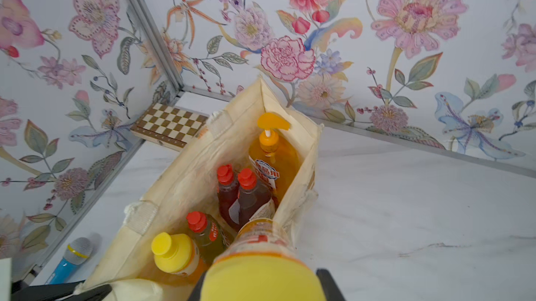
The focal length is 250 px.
Query: Verify: width of the yellow cap seen at [171, 247] > 10 centimetres?
Result: No.
Query: Depth-wise, which is further back, the microphone seen at [77, 252] or the bag seen at [183, 190]? Reply in plain English.
Result: The microphone is farther.
